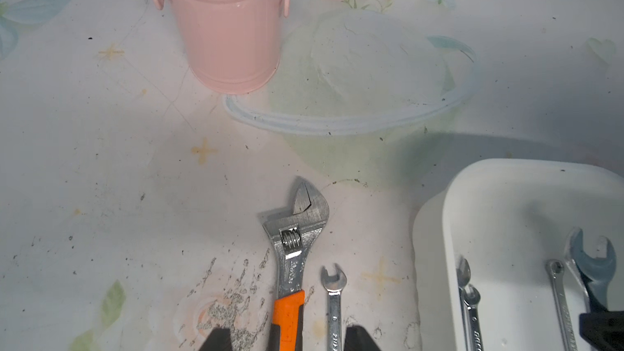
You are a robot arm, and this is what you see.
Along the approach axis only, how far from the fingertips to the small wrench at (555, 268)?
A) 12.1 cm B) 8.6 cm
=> A) 12.1 cm
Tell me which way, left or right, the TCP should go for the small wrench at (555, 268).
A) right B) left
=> A) right
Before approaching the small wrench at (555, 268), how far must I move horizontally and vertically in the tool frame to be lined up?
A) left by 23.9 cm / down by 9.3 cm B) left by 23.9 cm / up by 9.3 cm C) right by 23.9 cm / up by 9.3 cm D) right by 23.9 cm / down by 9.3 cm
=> D) right by 23.9 cm / down by 9.3 cm
